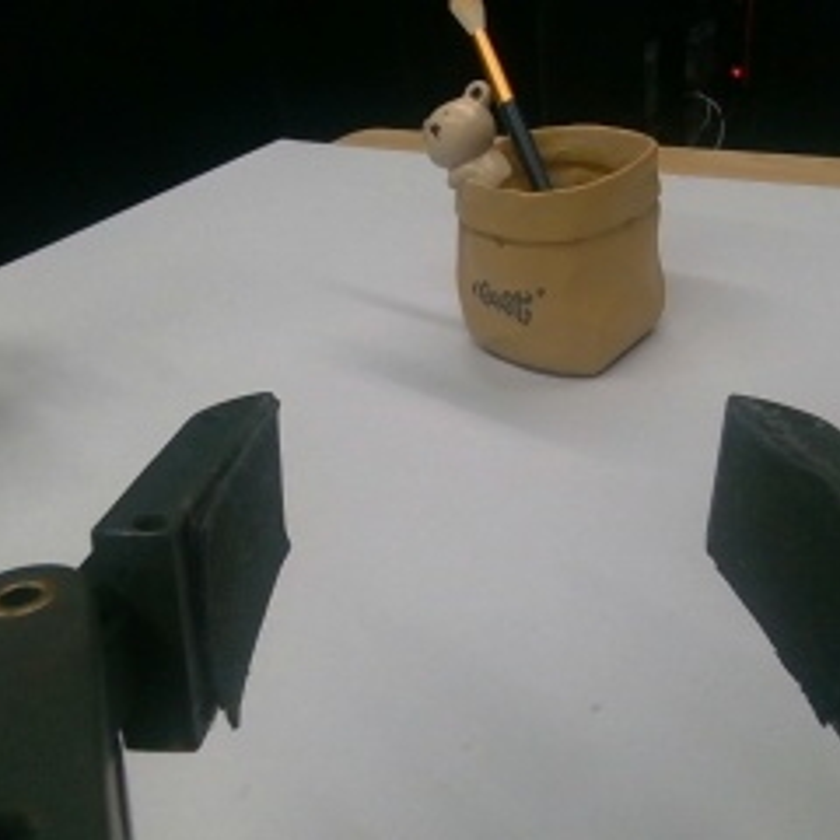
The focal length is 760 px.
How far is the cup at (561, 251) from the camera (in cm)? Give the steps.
Actual size: about 7.5 cm
Edges: (459, 255), (655, 248)
Apparent size = sqrt((655 - 459)^2 + (255 - 248)^2) = 196 px
Depth = focal length * actual size / apparent size = 760 * 7.5 / 196 = 29.1 cm
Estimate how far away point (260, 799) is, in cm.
18.6
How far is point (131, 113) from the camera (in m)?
1.075
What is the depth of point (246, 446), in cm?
8.6
